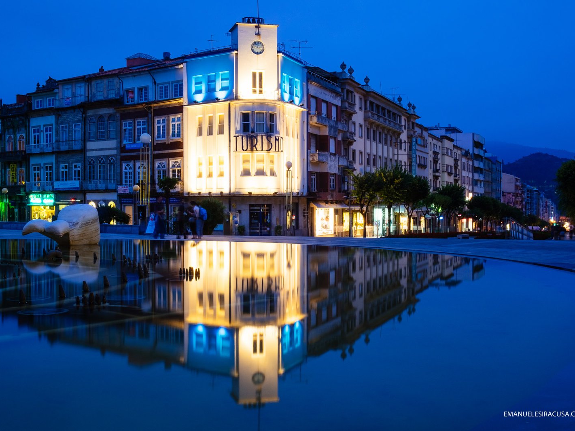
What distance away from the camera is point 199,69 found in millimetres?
51946

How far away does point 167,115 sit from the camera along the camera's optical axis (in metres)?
54.3

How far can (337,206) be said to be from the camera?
193ft

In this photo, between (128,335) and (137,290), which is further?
(137,290)

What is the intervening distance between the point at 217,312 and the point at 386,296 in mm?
3310

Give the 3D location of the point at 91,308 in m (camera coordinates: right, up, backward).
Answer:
(-2.93, -1.38, -8.93)

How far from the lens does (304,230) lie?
53.5 metres

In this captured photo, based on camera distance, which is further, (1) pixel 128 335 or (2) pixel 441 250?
(2) pixel 441 250

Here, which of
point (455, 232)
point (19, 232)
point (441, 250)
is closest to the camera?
point (441, 250)

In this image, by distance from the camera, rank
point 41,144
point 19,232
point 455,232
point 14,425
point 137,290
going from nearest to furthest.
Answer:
point 14,425 → point 137,290 → point 19,232 → point 455,232 → point 41,144

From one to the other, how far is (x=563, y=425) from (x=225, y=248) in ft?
69.9

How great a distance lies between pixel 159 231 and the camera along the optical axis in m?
31.3

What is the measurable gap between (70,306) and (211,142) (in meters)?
42.8

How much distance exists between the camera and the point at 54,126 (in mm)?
62426

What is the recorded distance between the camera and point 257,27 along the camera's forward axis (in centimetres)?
4962

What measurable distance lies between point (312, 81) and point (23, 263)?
42603mm

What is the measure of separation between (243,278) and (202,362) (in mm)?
7372

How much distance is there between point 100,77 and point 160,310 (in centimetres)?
5533

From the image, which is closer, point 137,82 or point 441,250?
point 441,250

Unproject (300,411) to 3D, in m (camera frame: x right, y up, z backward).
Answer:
(0.09, -1.48, -4.54)

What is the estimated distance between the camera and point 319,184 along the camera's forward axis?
5745 centimetres

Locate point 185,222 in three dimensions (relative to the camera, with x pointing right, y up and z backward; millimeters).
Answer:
(-5854, -408, -34545)

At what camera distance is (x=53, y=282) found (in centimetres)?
1206
